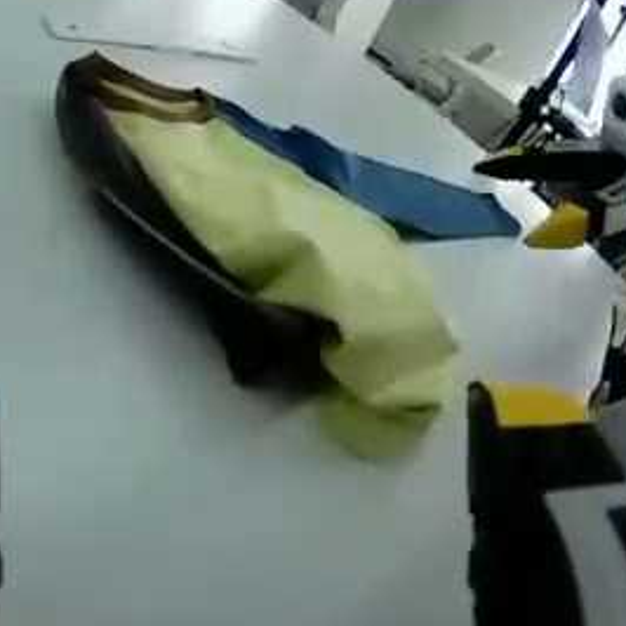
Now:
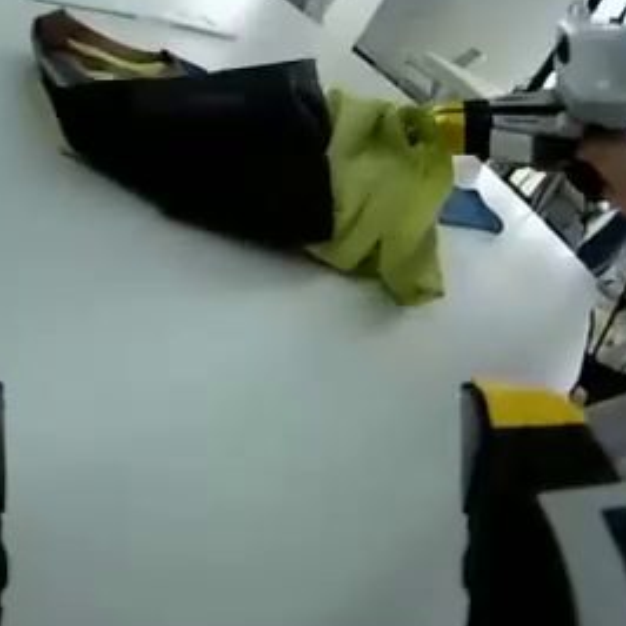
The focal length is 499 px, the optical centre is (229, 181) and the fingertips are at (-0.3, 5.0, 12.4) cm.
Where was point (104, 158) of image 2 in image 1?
[137, 202]
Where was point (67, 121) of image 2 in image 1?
[96, 166]
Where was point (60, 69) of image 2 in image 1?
[90, 112]
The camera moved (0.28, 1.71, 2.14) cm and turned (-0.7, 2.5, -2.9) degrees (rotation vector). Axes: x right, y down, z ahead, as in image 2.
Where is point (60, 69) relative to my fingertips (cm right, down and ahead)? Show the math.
Match in image 1: (90, 112)
Lens distortion: too large to triangulate
Depth ≈ 30.9 cm
Right of the camera ≈ -11.1 cm
Down from the camera ≈ -7.4 cm
From the fingertips = (right, down, depth) - fingertips = (-11.1, -7.4, 30.9) - (-0.3, 5.0, 12.4) = (-10.8, -12.4, 18.5) cm
Would the fingertips close on that exact spot? no
